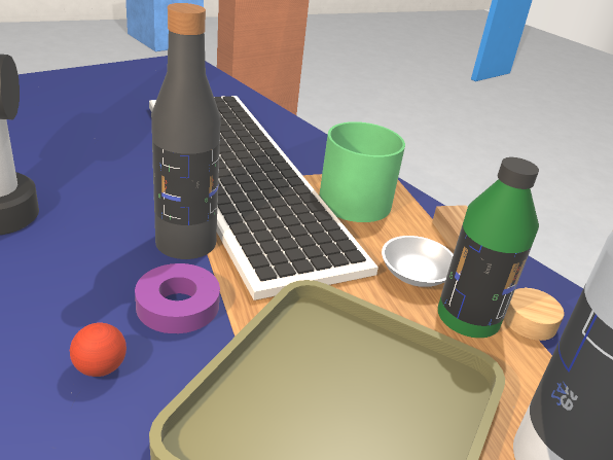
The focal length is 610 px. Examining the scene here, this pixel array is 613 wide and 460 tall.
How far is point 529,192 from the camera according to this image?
1.597 ft

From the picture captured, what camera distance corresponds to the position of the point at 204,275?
55.2 cm

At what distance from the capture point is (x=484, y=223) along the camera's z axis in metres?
0.49

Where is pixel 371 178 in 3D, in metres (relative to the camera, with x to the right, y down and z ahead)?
(0.071, -0.056, 0.657)

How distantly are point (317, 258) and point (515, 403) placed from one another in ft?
0.73

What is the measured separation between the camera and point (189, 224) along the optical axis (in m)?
0.58

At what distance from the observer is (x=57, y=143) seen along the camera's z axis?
762mm

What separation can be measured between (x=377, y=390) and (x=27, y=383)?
0.865 feet

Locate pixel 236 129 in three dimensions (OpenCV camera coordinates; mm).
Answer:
(-94, -134, 813)

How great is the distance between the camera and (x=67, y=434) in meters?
0.42

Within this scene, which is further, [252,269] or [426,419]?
[252,269]

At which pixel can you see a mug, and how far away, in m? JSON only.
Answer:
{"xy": [359, 174], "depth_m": 0.654}

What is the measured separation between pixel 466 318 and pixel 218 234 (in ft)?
0.86

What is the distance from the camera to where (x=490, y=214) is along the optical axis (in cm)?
49.0

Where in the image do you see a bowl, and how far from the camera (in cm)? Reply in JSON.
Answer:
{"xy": [417, 260], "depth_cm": 63.1}

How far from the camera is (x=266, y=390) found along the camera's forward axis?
46.9 cm

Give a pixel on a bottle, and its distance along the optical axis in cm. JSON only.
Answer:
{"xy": [491, 252], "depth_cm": 49.7}

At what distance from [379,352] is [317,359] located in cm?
5.5

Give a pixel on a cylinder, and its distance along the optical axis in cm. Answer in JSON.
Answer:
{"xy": [534, 314], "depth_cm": 55.1}
